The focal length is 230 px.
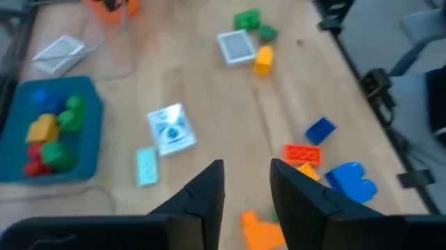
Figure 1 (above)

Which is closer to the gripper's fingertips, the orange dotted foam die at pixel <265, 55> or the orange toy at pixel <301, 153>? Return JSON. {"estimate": "orange toy"}
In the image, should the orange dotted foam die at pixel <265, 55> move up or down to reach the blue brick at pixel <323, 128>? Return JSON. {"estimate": "down"}
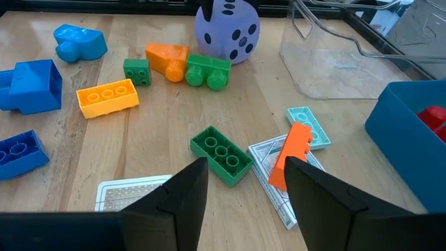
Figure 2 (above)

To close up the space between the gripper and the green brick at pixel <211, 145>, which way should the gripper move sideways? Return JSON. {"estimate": "left"}
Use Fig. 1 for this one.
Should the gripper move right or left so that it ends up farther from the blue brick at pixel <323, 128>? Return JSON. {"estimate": "left"}
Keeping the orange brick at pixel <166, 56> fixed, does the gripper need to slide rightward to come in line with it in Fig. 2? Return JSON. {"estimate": false}
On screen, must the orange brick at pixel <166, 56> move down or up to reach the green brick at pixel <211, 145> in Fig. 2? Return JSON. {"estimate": "down"}
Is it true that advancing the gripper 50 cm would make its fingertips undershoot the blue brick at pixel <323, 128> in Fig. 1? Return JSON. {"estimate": false}
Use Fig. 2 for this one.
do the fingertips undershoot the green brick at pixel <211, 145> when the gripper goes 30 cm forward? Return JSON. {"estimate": false}
